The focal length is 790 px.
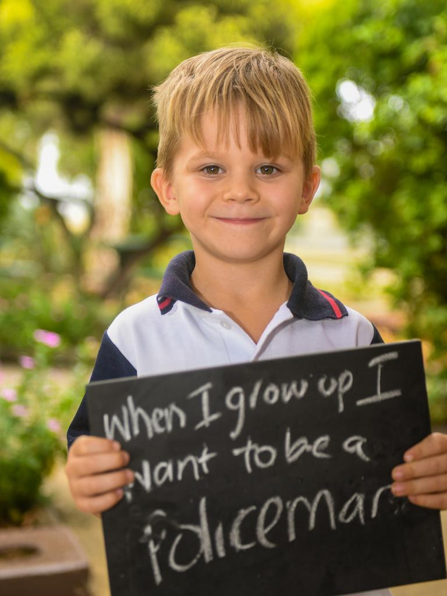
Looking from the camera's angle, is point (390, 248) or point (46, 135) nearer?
point (390, 248)

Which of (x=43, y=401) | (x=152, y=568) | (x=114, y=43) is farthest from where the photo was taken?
(x=114, y=43)

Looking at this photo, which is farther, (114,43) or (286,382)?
(114,43)

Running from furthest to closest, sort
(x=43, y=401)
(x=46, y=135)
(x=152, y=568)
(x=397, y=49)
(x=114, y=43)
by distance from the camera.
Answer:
(x=46, y=135)
(x=114, y=43)
(x=397, y=49)
(x=43, y=401)
(x=152, y=568)

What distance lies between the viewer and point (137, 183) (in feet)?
46.8

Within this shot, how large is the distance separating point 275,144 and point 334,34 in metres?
5.40

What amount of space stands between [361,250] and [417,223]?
12613 mm

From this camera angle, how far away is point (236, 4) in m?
9.98

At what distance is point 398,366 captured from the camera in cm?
133

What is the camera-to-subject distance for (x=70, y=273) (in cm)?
1156

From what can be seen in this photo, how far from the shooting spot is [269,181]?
4.70 feet

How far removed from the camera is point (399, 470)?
1330 millimetres

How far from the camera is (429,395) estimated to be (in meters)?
6.12

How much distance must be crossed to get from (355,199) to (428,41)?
1.44m

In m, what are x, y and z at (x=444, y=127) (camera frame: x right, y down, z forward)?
(1.55, -1.19, 5.52)

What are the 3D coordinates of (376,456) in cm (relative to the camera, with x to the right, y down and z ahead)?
(26, 27, 133)

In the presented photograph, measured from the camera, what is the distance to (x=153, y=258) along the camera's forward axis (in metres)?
12.7

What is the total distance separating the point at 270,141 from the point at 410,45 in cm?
446

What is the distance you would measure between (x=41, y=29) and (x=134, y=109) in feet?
5.47

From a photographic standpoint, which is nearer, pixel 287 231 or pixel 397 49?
pixel 287 231

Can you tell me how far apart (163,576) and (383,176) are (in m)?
5.51

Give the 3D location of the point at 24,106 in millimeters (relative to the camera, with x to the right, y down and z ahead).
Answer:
(-3030, -2915, 12023)

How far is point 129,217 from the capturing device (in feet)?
40.9
